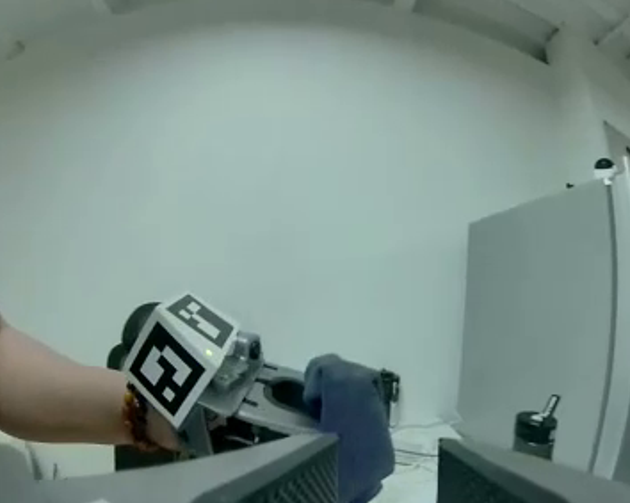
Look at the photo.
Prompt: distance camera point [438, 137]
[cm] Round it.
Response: 102 centimetres

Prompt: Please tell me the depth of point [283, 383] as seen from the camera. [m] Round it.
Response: 0.24 metres

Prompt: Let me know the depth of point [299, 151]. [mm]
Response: 1031 millimetres

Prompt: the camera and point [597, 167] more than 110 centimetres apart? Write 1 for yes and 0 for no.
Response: 0

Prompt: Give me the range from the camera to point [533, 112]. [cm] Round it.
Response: 105 centimetres

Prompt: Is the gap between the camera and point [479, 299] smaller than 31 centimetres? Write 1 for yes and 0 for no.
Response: 0

